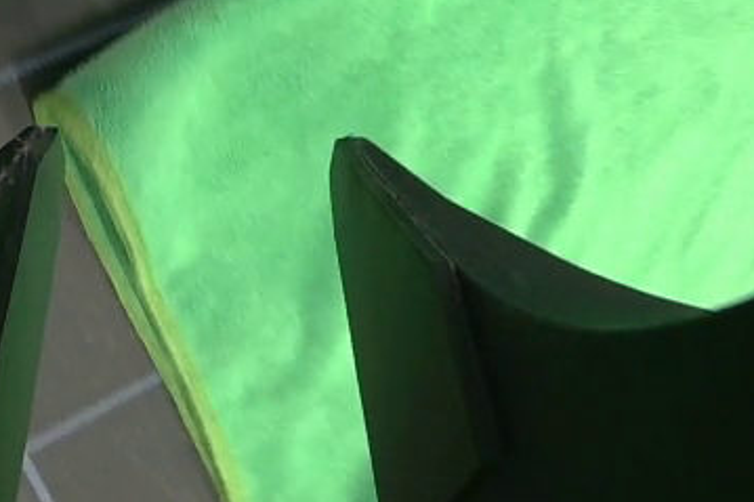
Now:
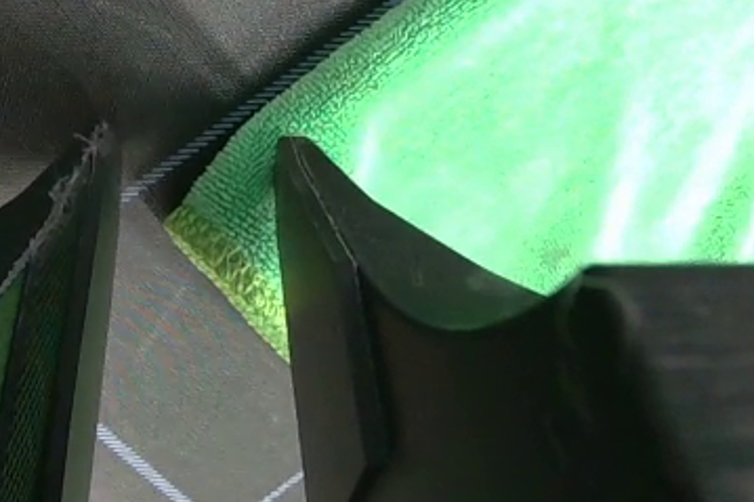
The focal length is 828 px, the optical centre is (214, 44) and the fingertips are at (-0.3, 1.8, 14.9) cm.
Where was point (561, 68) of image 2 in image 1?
[357, 58]
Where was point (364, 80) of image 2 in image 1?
[207, 26]
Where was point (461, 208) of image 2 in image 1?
[268, 158]
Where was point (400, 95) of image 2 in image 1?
[232, 44]
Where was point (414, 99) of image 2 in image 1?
[242, 50]
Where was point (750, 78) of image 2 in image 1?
[503, 115]
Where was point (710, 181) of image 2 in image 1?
[471, 199]
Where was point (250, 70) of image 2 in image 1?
out of view
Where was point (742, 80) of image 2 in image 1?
[497, 115]
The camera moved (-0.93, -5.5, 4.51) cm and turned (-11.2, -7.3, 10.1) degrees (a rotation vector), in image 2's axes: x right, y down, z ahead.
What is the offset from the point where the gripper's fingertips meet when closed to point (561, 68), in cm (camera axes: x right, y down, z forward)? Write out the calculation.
Same point in image 1: (357, 58)
Lens distortion: small
Corrected for the turn = (357, 58) rotated by (11.2, 7.3, -10.1) degrees = (458, -143)
Parallax in y = -143 - 68 = -211 px
Pixels from centre = -143 - 44 = -187 px
Depth = (focal length * move down - pixels from centre * move ahead) / parallax = (828 * (-5.5) - (-187) * 4.51) / (-211) = (-4554 - (-843.37)) / (-211) = -3710.63 / (-211) = 17.6 cm
Right of the camera = (x - centre x) * depth / focal length = (561 - 214) * 17.6 / 828 = 7.4 cm
Down from the camera = (y - centre y) * depth / focal length = (68 - 44) * 17.6 / 828 = 0.5 cm
From the fingertips = (right, down, depth) - fingertips = (7.4, 0.5, 17.6) - (-0.3, 1.8, 14.9) = (7.7, -1.3, 2.7) cm
Between the fingers? no
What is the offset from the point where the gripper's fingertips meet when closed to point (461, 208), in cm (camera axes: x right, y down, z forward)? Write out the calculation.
Same point in image 1: (268, 158)
Lens distortion: small
Corrected for the turn = (268, 158) rotated by (11.2, 7.3, -10.1) degrees = (380, -24)
Parallax in y = -24 - 208 = -232 px
Pixels from centre = -24 - 44 = -68 px
Depth = (focal length * move down - pixels from centre * move ahead) / parallax = (828 * (-5.5) - (-68) * 4.51) / (-232) = (-4554 - (-306.68)) / (-232) = -4247.32 / (-232) = 18.3 cm
Right of the camera = (x - centre x) * depth / focal length = (461 - 214) * 18.3 / 828 = 5.5 cm
Down from the camera = (y - centre y) * depth / focal length = (208 - 44) * 18.3 / 828 = 3.6 cm
From the fingertips = (right, down, depth) - fingertips = (5.5, 3.6, 18.3) - (-0.3, 1.8, 14.9) = (5.8, 1.8, 3.4) cm
Between the fingers? no
